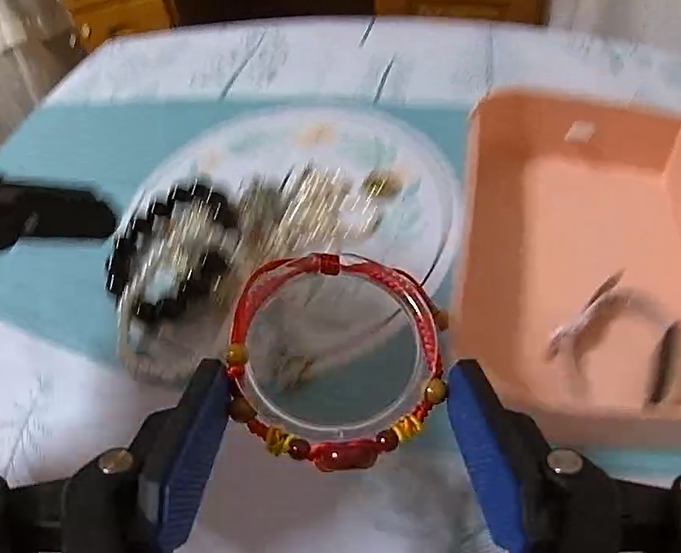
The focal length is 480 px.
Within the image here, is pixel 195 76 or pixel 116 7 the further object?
pixel 116 7

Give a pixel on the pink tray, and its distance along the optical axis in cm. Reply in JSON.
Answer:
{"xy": [569, 229], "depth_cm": 23.0}

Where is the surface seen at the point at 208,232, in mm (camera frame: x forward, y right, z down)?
(233, -67, -22)

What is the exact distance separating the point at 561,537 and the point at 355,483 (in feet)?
0.417

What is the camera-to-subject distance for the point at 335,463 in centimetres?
11.2

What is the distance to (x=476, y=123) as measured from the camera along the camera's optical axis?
8.64 inches

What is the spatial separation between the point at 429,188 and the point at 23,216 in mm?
206

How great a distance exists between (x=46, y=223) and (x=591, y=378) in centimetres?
22.5

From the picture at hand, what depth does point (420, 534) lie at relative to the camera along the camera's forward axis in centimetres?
15.8

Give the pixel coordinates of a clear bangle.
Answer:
(337,354)

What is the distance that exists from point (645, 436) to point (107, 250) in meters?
0.297

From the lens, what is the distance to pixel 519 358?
19.4 centimetres

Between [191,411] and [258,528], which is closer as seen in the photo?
[191,411]

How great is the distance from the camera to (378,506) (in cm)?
16.7

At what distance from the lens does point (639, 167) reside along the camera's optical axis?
0.242 meters

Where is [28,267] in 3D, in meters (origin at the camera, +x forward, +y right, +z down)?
(0.268, -0.209, -0.003)

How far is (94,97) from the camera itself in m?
0.395

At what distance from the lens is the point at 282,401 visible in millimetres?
198
